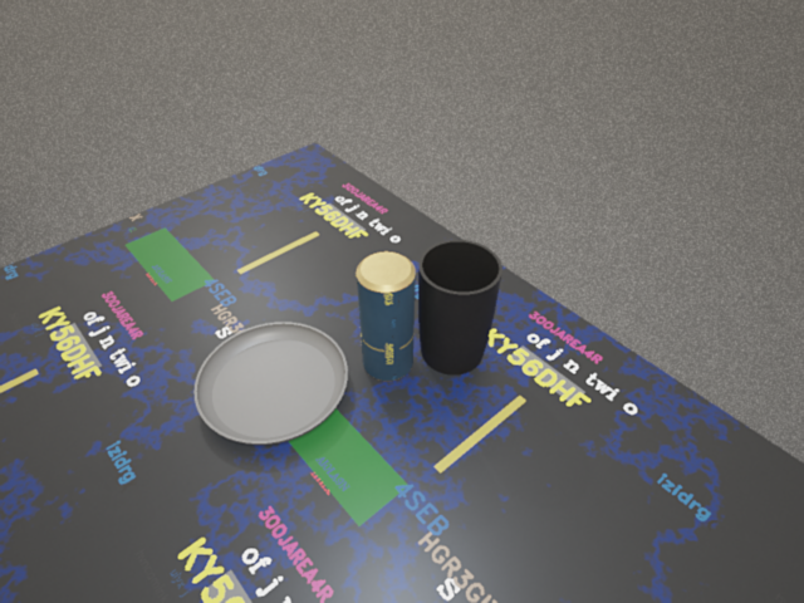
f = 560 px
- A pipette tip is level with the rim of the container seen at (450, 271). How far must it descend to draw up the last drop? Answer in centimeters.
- 11.5 centimetres.
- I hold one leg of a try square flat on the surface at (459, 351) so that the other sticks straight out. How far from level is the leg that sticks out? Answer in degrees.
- 3 degrees.
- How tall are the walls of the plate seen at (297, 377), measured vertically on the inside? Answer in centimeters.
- 1.3 centimetres.
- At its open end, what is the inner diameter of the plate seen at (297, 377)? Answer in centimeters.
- 14.5 centimetres.
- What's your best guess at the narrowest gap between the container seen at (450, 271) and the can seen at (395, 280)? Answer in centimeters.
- 0.6 centimetres.
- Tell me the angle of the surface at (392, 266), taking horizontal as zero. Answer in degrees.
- 0 degrees.
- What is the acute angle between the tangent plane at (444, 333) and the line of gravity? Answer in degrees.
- 2 degrees.
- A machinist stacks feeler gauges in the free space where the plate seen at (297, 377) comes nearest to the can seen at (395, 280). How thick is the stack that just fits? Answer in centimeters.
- 1.7 centimetres.
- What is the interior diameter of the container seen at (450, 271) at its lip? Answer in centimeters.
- 7.1 centimetres.
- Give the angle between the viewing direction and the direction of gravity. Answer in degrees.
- 45 degrees.
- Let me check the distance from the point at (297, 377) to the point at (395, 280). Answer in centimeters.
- 16.5 centimetres.
